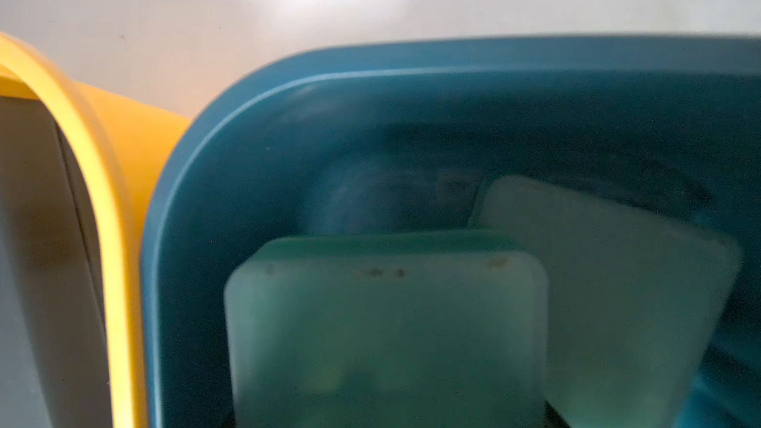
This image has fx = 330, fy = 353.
(1) What horizontal-and-vertical displacement aligns the gripper with the dark green pencil case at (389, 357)? Measure in centimeters.
Solution: 0.1 to the left, 3.4 up
